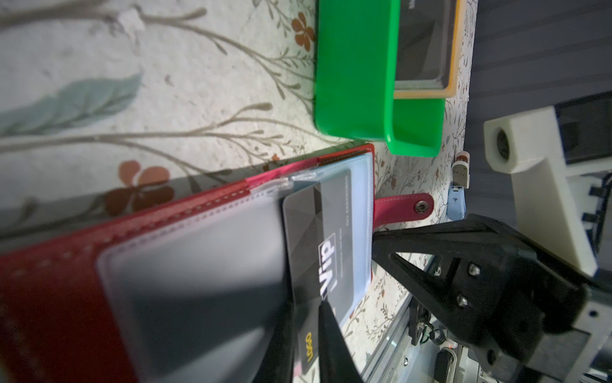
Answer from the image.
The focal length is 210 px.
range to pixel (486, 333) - 12.8 cm
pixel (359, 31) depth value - 8.1 cm
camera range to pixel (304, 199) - 9.5 cm
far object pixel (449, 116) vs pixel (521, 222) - pixel (449, 116)
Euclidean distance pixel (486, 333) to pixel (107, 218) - 18.9 cm
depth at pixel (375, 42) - 7.6 cm
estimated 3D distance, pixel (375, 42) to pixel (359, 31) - 1.0 cm
